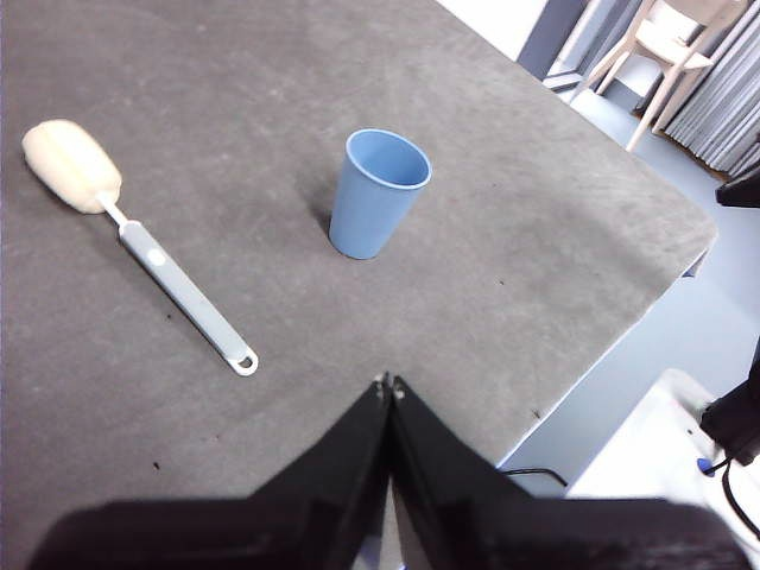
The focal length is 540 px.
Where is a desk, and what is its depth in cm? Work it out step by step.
Location: (523, 273)
Endpoints: (8, 285), (669, 285)
Span in pixels = 669 - 8 = 661 px
True span ≈ 72.7 cm
Depth = focal length * true span / span in pixels = 540 * 72.7 / 661 = 59.4 cm
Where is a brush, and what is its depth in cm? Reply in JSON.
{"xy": [143, 244], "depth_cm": 44.2}
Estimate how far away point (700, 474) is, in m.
0.517
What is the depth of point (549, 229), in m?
0.709
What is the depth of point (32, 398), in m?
0.356
